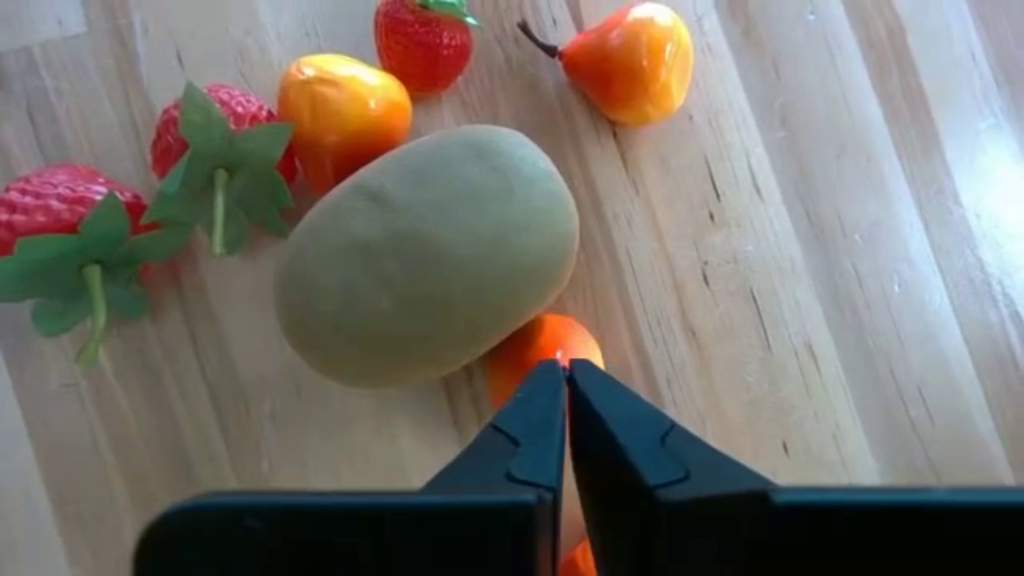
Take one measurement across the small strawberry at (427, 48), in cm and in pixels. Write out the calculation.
Physical size ≈ 2.5 cm
Opposite edges: (378, 48), (472, 48)
Size in pixels = 472 - 378 = 94 px
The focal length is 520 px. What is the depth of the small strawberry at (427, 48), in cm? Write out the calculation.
Distance = focal length * physical size / size in pixels = 520 * 2.5 / 94 = 13.8 cm
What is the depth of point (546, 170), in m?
0.110
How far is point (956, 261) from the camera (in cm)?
16.3
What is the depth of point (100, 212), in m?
0.109
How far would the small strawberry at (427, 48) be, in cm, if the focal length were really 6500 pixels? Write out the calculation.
Distance = focal length * physical size / size in pixels = 6500 * 2.5 / 94 = 172.9 cm
